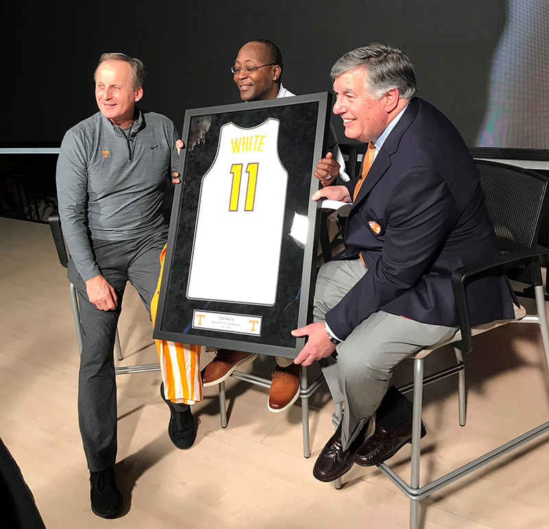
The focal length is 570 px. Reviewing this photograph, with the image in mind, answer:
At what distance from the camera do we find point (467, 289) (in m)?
1.60

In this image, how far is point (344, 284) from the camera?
6.43 feet

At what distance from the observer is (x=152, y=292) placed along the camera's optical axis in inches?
81.9

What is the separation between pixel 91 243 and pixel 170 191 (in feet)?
1.70

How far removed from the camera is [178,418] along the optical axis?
214 cm

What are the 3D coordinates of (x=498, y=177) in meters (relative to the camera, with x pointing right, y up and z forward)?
(0.74, 0.29, 1.88)

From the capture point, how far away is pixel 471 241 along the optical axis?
1.61 metres

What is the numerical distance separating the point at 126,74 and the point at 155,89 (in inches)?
118

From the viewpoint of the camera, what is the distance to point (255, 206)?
68.6 inches

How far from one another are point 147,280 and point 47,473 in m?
0.78

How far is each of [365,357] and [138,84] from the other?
124cm

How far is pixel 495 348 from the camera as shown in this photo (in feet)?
8.86

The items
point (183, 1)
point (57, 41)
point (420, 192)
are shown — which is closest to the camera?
point (420, 192)

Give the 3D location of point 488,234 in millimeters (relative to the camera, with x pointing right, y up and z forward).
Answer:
(616, 87, 1646)

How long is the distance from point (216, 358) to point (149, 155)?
2.61 ft

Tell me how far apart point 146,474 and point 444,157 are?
1.47 meters

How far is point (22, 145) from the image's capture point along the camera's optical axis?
230 inches

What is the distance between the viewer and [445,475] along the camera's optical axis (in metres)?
1.80

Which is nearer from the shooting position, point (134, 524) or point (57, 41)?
point (134, 524)

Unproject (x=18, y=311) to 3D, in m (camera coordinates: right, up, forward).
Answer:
(-1.57, -0.29, 3.51)

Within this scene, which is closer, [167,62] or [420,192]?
[420,192]

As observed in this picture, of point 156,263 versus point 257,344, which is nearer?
point 257,344

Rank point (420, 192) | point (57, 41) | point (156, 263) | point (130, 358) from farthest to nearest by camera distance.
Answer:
point (57, 41) > point (130, 358) > point (156, 263) > point (420, 192)
